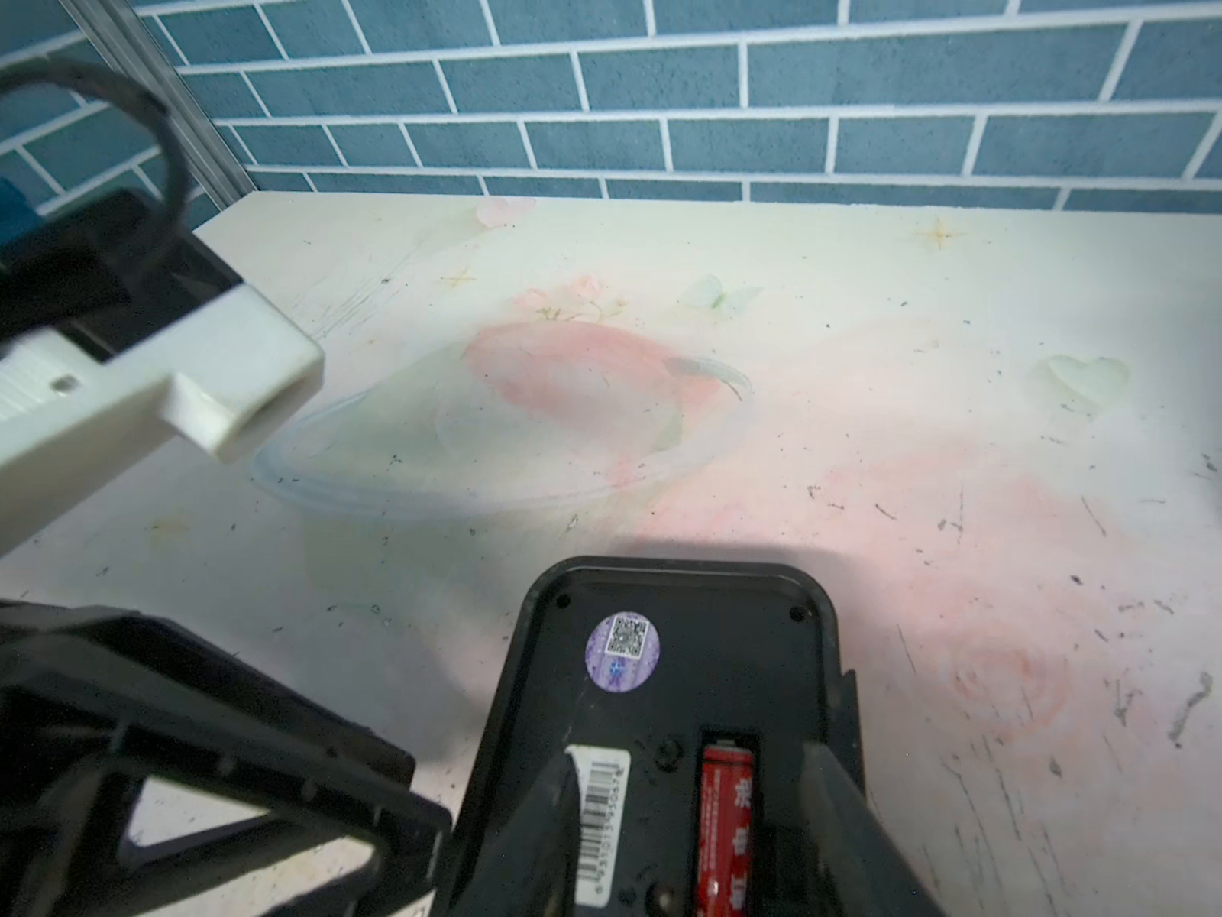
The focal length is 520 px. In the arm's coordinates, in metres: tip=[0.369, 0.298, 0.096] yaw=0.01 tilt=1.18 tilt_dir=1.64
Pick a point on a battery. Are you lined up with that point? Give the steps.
Battery: at (725, 833)
Where the gripper would land if it went straight down: (704, 817)
Offset right in the picture ≈ 0.006 m
Offset up in the picture ≈ -0.003 m
Picture right, in the arm's axes = (cos(yaw), sin(yaw)) = (cos(0.01), sin(0.01)) = (1.000, 0.010)
Picture up, in the arm's axes = (-sin(yaw), cos(yaw)) = (-0.010, 1.000)
Move = offset right × picture right + offset up × picture up = 0.006 × (1.000, 0.010) + (-0.003) × (-0.010, 1.000) = (0.006, -0.003) m
Target = tip + move = (0.369, 0.298) + (0.006, -0.003) = (0.375, 0.295) m
Length of the move = √(0.006² + (-0.003)²) = 0.007 m
Lined up (within 0.02 m)? 0.007 < 0.02, so yes
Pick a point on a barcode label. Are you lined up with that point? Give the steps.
Barcode label: at (599, 818)
Where the gripper would land if it went straight down: (704, 817)
Offset right in the picture ≈ -0.026 m
Offset up in the picture ≈ -0.001 m
Picture right, in the arm's axes = (cos(yaw), sin(yaw)) = (cos(0.01), sin(0.01)) = (1.000, 0.010)
Picture up, in the arm's axes = (-sin(yaw), cos(yaw)) = (-0.010, 1.000)
Move = offset right × picture right + offset up × picture up = -0.026 × (1.000, 0.010) + (-0.001) × (-0.010, 1.000) = (-0.026, -0.001) m
Target = tip + move = (0.369, 0.298) + (-0.026, -0.001) = (0.343, 0.297) m
Length of the move = √((-0.026)² + (-0.001)²) = 0.026 m
Lined up (within 0.02 m)? 0.026 ≥ 0.02, so no
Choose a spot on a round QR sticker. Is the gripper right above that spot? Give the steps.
Round QR sticker: at (625, 647)
Where the gripper would land if it went straight down: (704, 817)
Offset right in the picture ≈ -0.023 m
Offset up in the picture ≈ 0.041 m
Picture right, in the arm's axes = (cos(yaw), sin(yaw)) = (cos(0.01), sin(0.01)) = (1.000, 0.010)
Picture up, in the arm's axes = (-sin(yaw), cos(yaw)) = (-0.010, 1.000)
Move = offset right × picture right + offset up × picture up = -0.023 × (1.000, 0.010) + 0.041 × (-0.010, 1.000) = (-0.023, 0.041) m
Target = tip + move = (0.369, 0.298) + (-0.023, 0.041) = (0.346, 0.339) m
Length of the move = √((-0.023)² + 0.041²) = 0.047 m
Lined up (within 0.02 m)? 0.047 ≥ 0.02, so no
